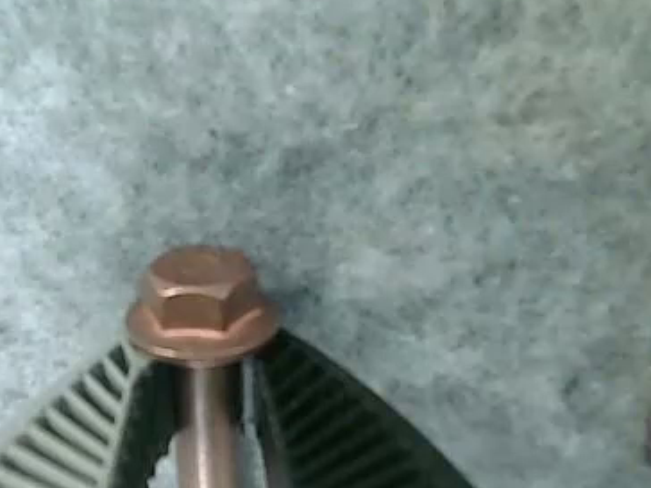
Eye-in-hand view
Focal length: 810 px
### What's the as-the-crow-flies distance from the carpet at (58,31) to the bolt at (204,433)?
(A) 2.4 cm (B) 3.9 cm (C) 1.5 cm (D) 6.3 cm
(D) 6.3 cm

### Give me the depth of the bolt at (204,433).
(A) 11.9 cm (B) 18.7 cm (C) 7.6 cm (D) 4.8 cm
(A) 11.9 cm

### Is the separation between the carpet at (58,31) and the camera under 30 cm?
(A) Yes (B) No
(A) Yes

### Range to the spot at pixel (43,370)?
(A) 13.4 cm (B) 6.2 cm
(A) 13.4 cm

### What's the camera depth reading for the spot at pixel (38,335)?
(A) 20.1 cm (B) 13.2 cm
(B) 13.2 cm

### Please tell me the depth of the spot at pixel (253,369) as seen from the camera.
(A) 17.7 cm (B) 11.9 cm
(B) 11.9 cm

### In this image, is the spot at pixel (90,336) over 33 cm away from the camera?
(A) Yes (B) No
(B) No

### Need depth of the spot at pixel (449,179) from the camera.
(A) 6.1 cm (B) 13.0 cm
(B) 13.0 cm

